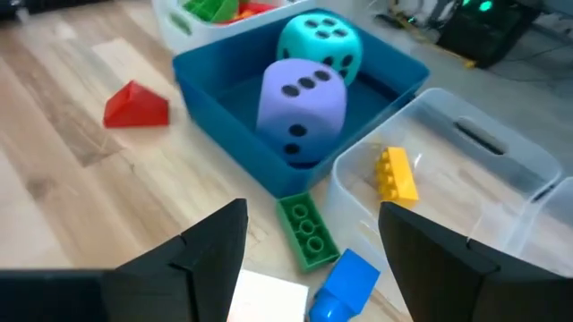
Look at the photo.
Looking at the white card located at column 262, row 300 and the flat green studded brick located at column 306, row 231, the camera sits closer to the white card.
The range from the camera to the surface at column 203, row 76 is 33.2 cm.
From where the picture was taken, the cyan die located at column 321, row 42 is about 32.6 cm away.
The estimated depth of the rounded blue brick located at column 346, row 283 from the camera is 21.6 cm.
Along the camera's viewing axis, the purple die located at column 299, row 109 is 25.5 cm out.
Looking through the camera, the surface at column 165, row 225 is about 25.3 cm away.
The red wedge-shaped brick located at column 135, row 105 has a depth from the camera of 29.2 cm.
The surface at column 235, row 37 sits 33.2 cm from the camera.
